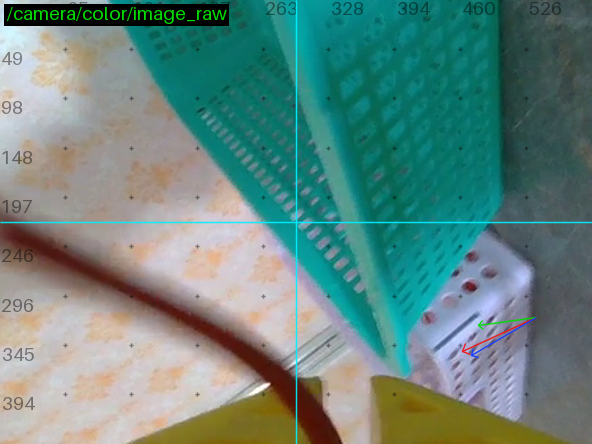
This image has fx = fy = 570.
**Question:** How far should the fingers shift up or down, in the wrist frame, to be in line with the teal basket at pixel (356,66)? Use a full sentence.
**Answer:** On the wrist cam picture, the teal basket at pixel (356,66) is away from where the fingers aim, vertically, by 35 mm up.

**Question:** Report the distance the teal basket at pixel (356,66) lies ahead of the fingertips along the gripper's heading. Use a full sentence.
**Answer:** The axial distance from the jaws to the teal basket at pixel (356,66) is 88 mm.

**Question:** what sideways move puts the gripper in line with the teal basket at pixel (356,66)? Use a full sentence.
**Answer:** The arm's lateral step to align the jaws with the teal basket at pixel (356,66) is 2 mm right.

